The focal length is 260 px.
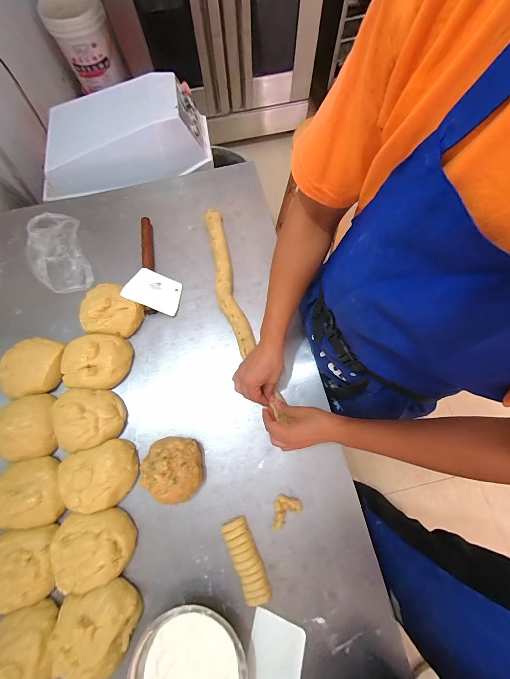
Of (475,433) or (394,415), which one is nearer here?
(475,433)

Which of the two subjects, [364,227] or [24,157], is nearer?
[364,227]

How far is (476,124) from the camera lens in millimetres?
173

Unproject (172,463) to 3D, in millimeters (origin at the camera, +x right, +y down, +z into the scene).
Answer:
(-157, 236, 500)

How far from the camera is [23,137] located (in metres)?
1.059

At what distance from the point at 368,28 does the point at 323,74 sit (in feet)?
6.103

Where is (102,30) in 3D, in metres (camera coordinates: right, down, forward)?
(-0.750, -1.516, 1.286)

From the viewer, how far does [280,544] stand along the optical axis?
0.512 m

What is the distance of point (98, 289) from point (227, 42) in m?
1.681

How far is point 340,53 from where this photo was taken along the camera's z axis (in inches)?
57.73

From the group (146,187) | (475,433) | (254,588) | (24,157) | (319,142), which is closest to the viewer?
(319,142)

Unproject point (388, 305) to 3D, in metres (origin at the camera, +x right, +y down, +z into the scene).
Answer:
(0.158, -0.040, 0.310)

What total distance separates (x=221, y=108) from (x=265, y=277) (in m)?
1.514

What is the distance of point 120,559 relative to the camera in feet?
1.602

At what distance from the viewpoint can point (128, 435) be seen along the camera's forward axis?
58.2 centimetres

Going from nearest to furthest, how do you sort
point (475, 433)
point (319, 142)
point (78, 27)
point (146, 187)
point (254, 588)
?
point (319, 142) < point (475, 433) < point (254, 588) < point (146, 187) < point (78, 27)

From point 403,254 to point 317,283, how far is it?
0.238 metres

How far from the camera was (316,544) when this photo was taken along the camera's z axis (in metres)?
0.514

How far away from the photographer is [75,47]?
1232 millimetres

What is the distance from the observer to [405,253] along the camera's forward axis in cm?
26.2

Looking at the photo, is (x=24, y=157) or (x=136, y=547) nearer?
(x=136, y=547)

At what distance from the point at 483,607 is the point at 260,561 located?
353 mm

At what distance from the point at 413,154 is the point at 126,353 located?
0.603 metres
